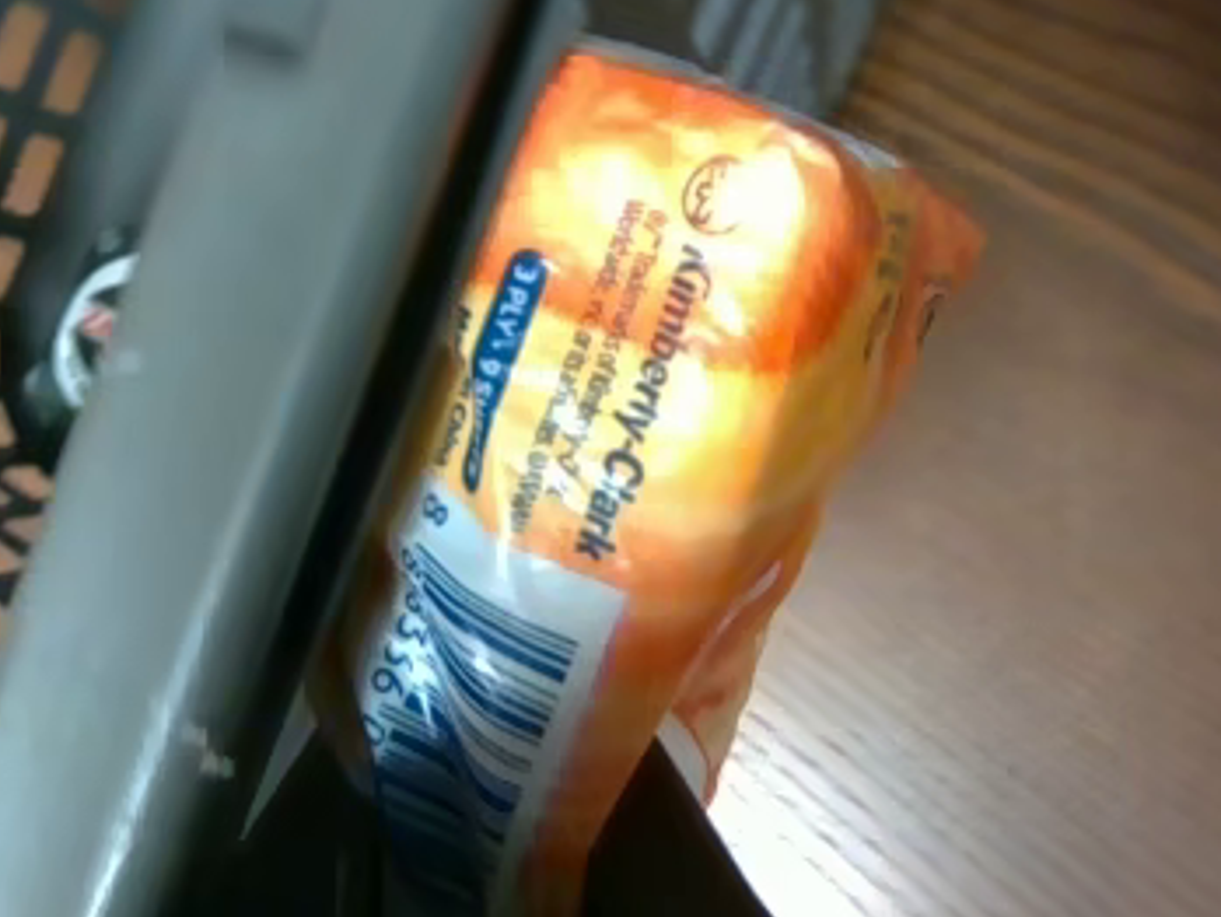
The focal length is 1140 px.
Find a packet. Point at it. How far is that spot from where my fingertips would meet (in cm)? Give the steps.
Where the fingertips would meet: pixel (445, 754), depth ≈ 9.5 cm
Packet: pixel (722, 257), depth ≈ 6.6 cm
Ahead = object depth - fingertip depth = 6.6 - 9.5 = -2.9 cm
Right of the fingertips ≈ 1.6 cm
Down from the fingertips ≈ -3.9 cm
Distance = √(ahead² + right² + down²) = √((-2.9)² + 1.6² + (-3.9)²) = 5.1 cm
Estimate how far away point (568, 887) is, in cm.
6.7
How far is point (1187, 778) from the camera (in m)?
0.27
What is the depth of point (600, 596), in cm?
6.8
